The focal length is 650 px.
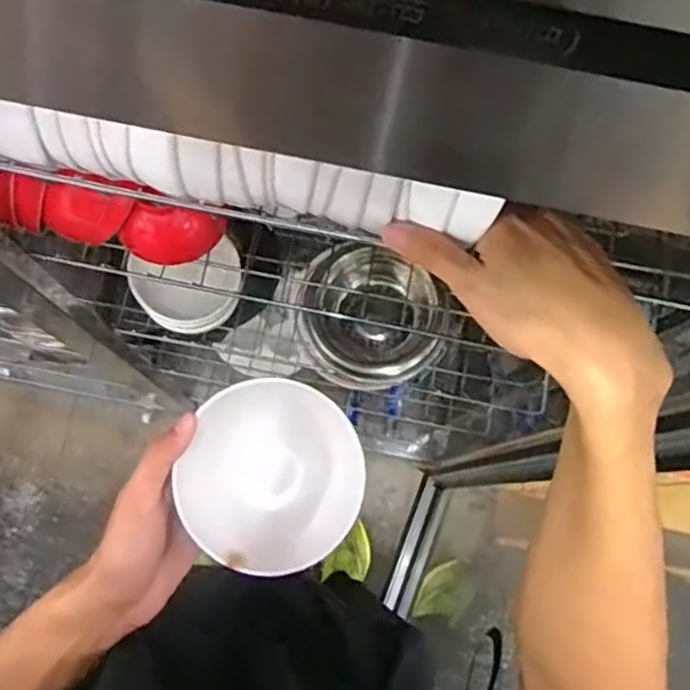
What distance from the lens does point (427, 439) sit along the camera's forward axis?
140.8 cm

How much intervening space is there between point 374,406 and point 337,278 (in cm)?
61.1

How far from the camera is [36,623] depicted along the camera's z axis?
0.40 meters

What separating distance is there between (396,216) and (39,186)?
0.32m

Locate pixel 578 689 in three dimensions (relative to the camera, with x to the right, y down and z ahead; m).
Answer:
(0.129, 0.190, 0.371)

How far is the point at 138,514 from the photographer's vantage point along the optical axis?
396 millimetres

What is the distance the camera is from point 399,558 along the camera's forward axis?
1355 mm

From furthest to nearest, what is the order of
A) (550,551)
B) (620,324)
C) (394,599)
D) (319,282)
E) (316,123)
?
(394,599) → (319,282) → (550,551) → (620,324) → (316,123)

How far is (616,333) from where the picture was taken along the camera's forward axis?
0.32 meters

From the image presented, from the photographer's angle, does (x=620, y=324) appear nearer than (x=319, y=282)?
Yes

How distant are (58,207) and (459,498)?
3.462ft

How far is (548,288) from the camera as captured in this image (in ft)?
1.10

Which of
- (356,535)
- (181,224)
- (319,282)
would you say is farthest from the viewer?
(356,535)

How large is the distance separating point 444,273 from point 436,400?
3.078ft

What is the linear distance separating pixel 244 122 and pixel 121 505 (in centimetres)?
30.4

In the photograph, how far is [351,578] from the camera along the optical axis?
1.42m

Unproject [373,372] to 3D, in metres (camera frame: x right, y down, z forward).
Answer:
(0.034, 0.033, 0.797)

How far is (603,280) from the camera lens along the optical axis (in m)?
0.33

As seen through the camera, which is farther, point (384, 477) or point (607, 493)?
point (384, 477)

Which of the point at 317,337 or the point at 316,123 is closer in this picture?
the point at 316,123

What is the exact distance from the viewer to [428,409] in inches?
51.57

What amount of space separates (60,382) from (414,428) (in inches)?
30.14

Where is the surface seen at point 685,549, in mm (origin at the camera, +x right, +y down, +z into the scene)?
(778, 466, 1542)
